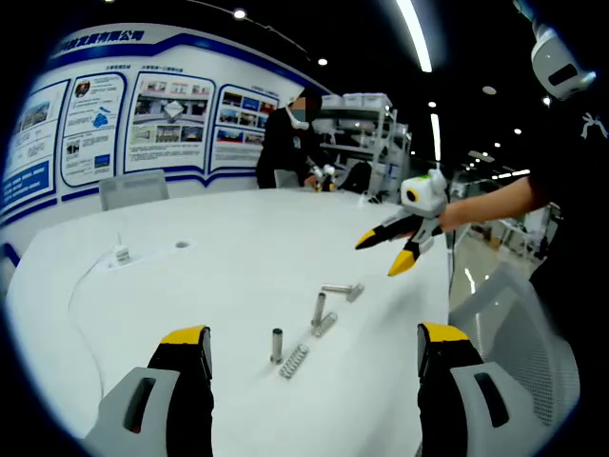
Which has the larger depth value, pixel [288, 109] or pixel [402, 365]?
pixel [288, 109]
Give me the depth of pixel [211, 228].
~57.3 cm
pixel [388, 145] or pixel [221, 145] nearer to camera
pixel [221, 145]
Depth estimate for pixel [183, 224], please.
~57.1 cm
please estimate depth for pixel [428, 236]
~27.1 cm
